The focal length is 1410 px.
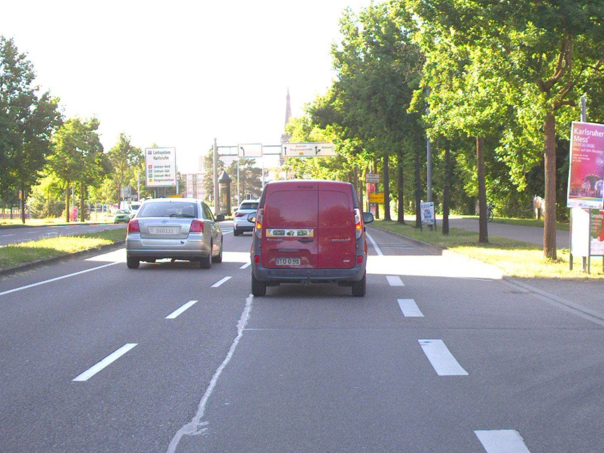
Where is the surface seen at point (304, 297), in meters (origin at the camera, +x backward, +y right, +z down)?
(-21.06, 0.03, 1.06)

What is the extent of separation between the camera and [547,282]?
2436 centimetres

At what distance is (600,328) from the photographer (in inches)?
648

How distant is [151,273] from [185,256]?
1.58 m

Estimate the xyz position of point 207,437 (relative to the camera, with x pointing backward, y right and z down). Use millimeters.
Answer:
(-9031, -607, 1341)

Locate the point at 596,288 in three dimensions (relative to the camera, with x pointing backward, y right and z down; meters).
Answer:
(-23.02, 4.84, 1.01)

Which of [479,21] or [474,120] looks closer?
[479,21]

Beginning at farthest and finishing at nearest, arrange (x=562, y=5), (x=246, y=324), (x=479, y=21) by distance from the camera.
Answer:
(x=479, y=21)
(x=562, y=5)
(x=246, y=324)

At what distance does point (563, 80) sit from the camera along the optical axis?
2912 cm

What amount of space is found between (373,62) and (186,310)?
49.8m

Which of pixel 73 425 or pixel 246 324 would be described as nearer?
pixel 73 425

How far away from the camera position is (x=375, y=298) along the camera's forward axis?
2078cm

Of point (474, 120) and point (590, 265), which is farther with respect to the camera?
point (474, 120)

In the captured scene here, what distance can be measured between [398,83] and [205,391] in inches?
1860

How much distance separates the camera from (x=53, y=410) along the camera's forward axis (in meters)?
10.1

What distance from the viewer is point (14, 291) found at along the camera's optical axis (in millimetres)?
21589

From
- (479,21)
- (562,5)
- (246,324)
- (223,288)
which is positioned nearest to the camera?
(246,324)

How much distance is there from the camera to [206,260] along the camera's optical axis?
28.6 meters

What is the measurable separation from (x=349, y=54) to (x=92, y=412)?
229ft

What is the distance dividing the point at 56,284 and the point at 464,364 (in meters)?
12.1

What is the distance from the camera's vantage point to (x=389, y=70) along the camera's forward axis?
57386 millimetres

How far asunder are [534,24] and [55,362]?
52.7 ft

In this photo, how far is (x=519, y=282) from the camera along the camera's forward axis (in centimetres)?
2480
